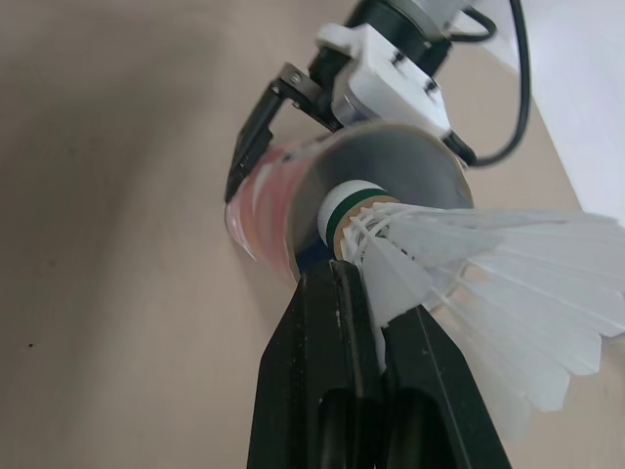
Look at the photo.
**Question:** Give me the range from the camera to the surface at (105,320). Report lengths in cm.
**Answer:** Approximately 18.3 cm

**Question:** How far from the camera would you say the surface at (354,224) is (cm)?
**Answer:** Approximately 10.3 cm

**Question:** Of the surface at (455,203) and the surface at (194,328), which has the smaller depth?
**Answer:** The surface at (455,203)

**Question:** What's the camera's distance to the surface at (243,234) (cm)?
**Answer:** Approximately 19.8 cm

